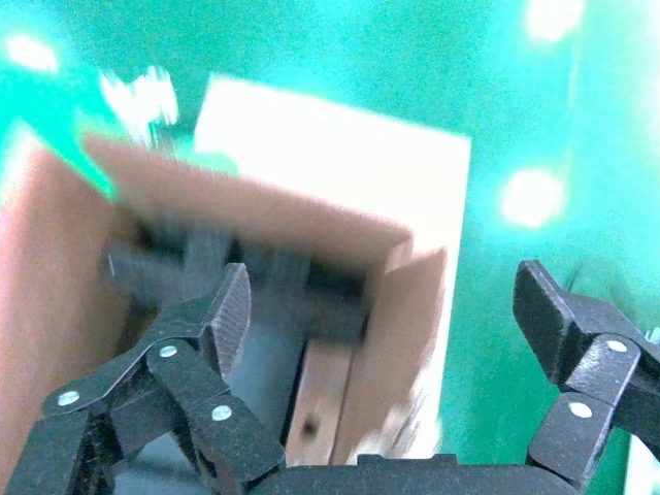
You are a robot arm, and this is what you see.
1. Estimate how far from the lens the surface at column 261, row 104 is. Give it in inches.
The camera is 19.3 inches from the surface at column 261, row 104.
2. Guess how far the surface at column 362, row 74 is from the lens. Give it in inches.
About 20.1 inches.
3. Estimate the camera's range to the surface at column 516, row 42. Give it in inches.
Roughly 21.2 inches from the viewpoint.
